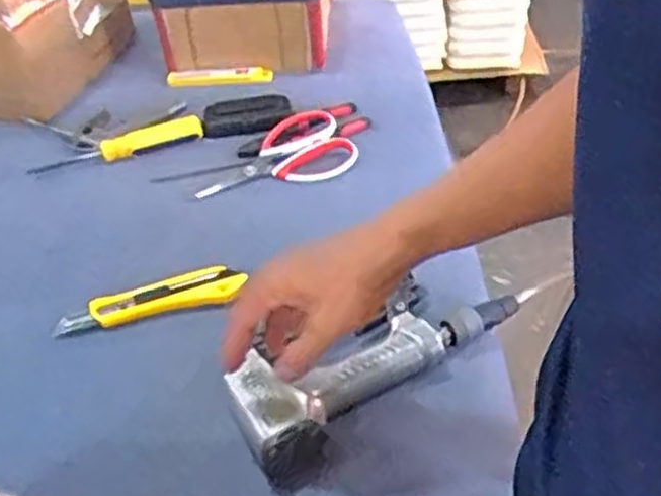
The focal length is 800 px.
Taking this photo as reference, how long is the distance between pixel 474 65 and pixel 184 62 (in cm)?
135.0

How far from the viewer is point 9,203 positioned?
86.4 centimetres

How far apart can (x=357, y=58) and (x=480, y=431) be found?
0.548 m

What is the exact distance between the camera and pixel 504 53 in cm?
220.4

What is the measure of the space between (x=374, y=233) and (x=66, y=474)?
1.049 ft

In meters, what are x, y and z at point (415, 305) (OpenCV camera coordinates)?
(0.076, 0.051, 0.713)

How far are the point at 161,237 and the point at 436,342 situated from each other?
300 mm

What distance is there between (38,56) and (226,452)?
56.3 centimetres

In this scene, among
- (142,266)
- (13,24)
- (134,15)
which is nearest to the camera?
(142,266)

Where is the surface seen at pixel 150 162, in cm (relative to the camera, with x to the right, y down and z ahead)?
(-20.0, -9.5, 89.4)

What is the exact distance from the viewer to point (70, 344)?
714 mm

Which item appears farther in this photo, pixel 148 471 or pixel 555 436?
pixel 148 471

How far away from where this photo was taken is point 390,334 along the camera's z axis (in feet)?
2.157

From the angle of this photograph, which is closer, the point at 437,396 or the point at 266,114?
the point at 437,396

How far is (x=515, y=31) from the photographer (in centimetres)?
219.3

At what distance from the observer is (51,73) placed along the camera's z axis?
1008 mm

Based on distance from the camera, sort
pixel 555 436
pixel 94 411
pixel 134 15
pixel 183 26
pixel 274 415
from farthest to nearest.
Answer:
pixel 134 15 > pixel 183 26 > pixel 94 411 > pixel 274 415 > pixel 555 436

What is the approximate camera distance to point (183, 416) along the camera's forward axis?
654 millimetres

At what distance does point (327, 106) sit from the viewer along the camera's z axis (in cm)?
94.4

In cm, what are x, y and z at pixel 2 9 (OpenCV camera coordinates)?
(-35.4, -25.8, 86.9)

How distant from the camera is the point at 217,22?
985 mm

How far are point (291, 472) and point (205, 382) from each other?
0.124 m

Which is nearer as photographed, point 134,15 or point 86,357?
point 86,357
